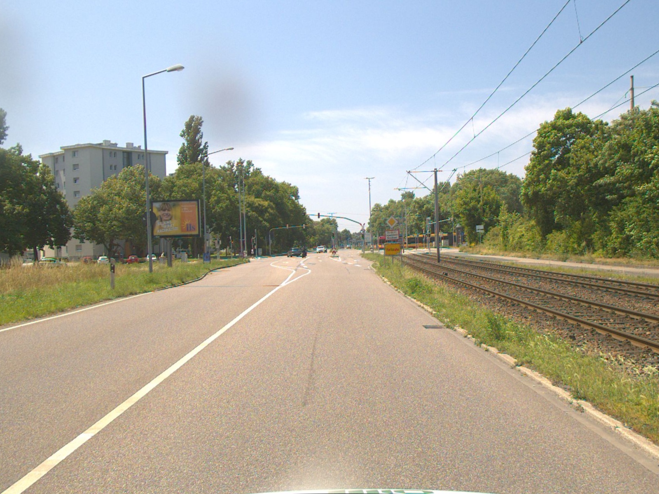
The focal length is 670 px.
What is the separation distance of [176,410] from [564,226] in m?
51.6

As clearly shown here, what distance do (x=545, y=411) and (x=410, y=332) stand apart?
6040 millimetres

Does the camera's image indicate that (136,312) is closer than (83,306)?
Yes

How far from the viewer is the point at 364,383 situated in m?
7.68

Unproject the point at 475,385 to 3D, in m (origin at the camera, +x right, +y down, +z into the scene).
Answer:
(1.67, 1.51, 7.58)

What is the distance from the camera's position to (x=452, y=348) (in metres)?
10.4

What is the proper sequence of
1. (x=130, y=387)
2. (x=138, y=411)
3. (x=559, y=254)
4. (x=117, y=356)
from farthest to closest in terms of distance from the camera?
(x=559, y=254)
(x=117, y=356)
(x=130, y=387)
(x=138, y=411)

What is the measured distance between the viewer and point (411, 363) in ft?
29.6

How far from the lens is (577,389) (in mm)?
6800

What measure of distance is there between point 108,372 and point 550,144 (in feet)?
172

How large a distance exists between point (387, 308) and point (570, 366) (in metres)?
8.85

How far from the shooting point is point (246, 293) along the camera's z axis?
22.1 m

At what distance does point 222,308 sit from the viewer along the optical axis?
1719 cm

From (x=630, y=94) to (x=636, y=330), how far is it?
3561 cm

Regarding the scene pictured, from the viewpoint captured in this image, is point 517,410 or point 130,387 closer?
point 517,410

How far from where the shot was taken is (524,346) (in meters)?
9.58

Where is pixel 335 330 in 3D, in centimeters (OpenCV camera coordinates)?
(12, 152, 1270)

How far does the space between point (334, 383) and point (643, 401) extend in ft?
10.6

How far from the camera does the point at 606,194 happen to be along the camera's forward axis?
43413 mm

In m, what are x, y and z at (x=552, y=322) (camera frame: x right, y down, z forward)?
(4.31, 1.40, 12.80)

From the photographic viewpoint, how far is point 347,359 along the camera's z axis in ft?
30.7

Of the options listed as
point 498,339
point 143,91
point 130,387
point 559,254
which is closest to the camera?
point 130,387
